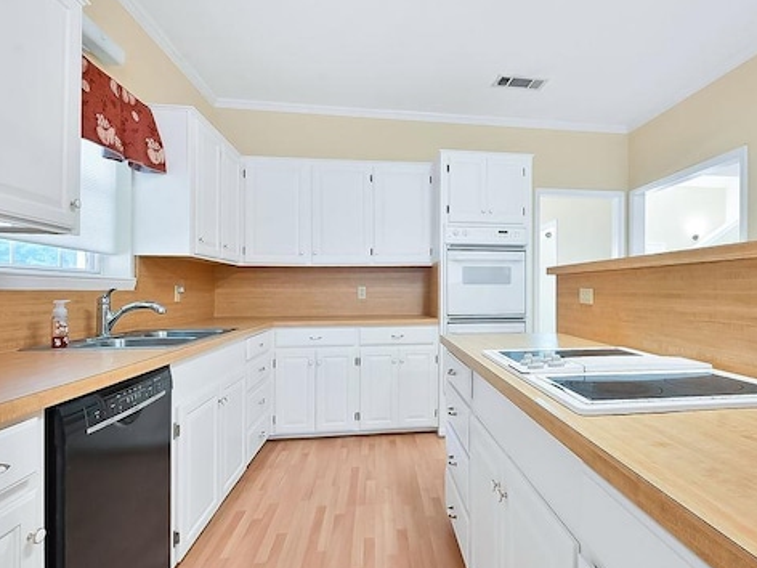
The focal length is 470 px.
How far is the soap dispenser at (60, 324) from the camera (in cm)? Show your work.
Opposite edges: (60, 299), (60, 348)
Physical size ≈ 19.0 cm
Size in pixels = 348 - 299 = 49 px
Depth = focal length × physical size / size in pixels = 470 × 19.0 / 49 = 182.2 cm
